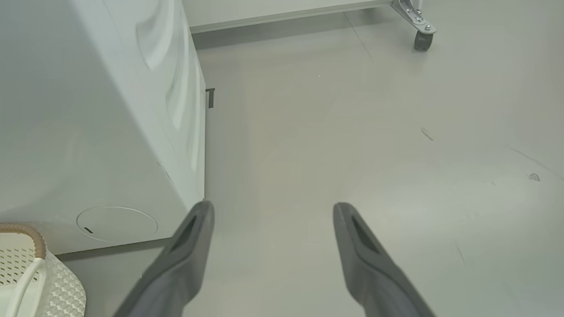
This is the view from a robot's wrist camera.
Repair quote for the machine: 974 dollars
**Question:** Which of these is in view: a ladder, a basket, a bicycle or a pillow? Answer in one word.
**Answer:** Basket

**Question:** Is the castor wheel at column 422, row 38 or the spot at column 100, row 101 the nearer one?
**Answer:** The spot at column 100, row 101

**Question:** Give an estimate of the distance between the spot at column 17, row 58 and the castor wheel at column 422, row 38. (Unit: centimetres)
**Answer:** 84.4 cm

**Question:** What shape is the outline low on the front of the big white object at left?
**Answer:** A rounded oval

**Question:** the spot at column 198, row 155 or the spot at column 374, row 115 nearer to camera
**Answer:** The spot at column 198, row 155

**Question:** Checking: how far is the spot at column 17, row 58 from my camera right now? (Unit: centimetres)
**Answer:** 22.2 cm

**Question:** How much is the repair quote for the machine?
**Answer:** The repair quote is 974 dollars.

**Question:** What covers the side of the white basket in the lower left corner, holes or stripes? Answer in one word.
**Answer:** Holes

